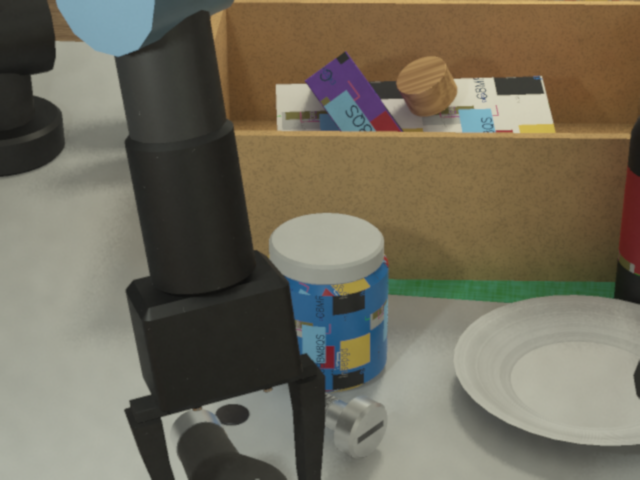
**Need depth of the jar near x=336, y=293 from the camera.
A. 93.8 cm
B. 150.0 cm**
A

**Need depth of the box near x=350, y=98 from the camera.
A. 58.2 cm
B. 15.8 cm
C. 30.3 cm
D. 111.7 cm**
D

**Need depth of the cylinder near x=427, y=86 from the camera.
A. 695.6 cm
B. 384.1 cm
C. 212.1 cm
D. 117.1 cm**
D

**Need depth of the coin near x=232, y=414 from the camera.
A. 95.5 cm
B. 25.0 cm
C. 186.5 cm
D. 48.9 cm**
A

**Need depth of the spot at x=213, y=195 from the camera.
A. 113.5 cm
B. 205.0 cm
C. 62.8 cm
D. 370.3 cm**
C

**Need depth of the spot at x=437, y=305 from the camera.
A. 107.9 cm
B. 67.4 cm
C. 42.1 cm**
A

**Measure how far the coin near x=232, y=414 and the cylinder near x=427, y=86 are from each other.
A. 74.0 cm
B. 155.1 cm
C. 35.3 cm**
C

